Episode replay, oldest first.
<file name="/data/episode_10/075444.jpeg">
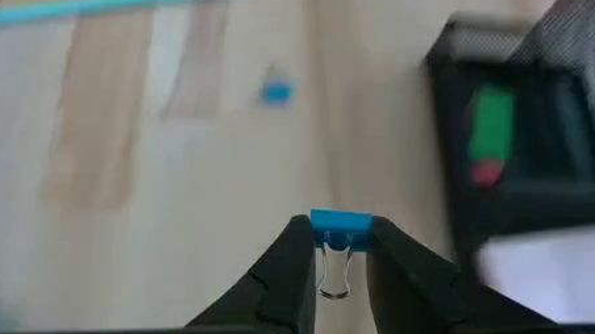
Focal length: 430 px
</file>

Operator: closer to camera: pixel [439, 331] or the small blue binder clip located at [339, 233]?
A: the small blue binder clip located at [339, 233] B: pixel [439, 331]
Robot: B: pixel [439, 331]
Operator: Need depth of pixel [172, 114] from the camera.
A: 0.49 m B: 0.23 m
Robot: B: 0.23 m
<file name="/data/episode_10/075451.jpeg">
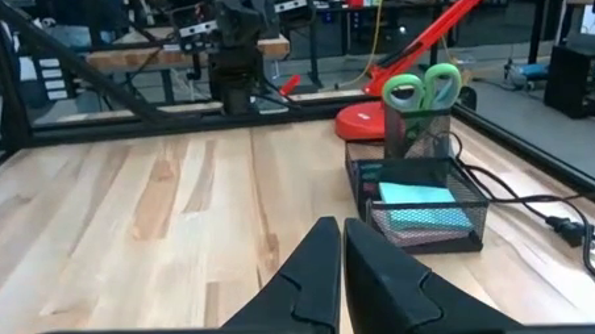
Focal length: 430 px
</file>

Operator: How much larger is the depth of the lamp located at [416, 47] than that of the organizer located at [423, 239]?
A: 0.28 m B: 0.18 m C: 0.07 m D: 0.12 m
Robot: A: 0.28 m
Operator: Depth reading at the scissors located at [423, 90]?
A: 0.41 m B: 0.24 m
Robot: A: 0.41 m
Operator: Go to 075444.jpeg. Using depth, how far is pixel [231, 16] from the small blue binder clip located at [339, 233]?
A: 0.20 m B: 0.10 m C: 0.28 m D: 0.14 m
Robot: A: 0.20 m
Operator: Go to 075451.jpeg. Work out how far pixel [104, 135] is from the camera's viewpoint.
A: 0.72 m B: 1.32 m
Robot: A: 0.72 m
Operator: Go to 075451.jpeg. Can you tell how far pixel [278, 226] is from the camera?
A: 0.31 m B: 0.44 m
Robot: B: 0.44 m
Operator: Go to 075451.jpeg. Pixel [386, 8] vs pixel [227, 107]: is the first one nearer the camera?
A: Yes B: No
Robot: B: No
